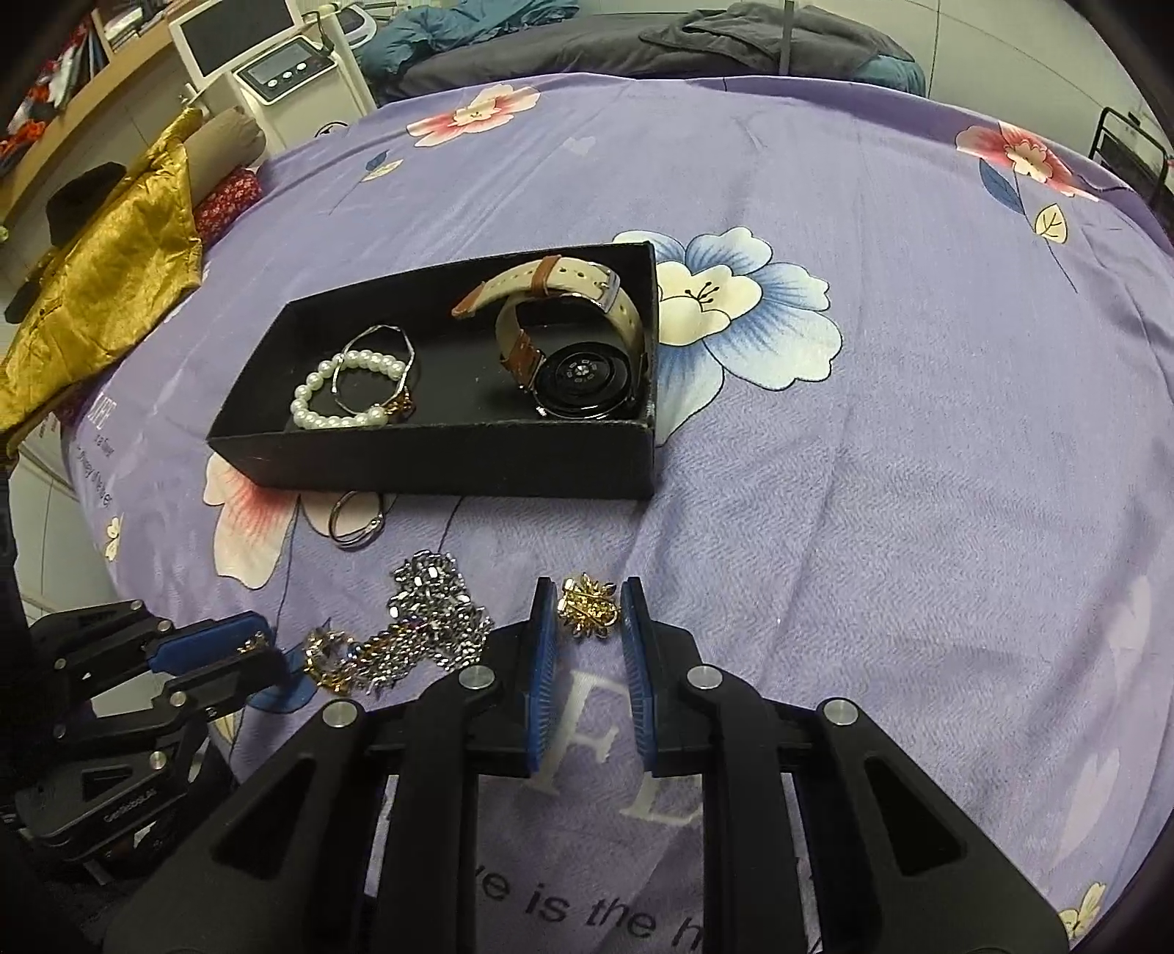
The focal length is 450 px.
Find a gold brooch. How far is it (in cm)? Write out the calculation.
Position in the image: (585, 606)
Endpoints: (588, 574), (588, 638)
Size in the image = 638 - 574 = 64 px
Actual size ≈ 2.0 cm
Depth = focal length × actual size / size in the image = 450 × 2.0 / 64 = 14.1 cm
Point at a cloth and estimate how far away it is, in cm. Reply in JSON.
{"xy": [880, 514], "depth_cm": 12.7}
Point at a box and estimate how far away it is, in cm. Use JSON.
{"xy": [455, 463], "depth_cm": 14.8}
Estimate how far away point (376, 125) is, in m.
0.480
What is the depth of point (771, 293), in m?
0.186
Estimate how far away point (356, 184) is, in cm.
36.9
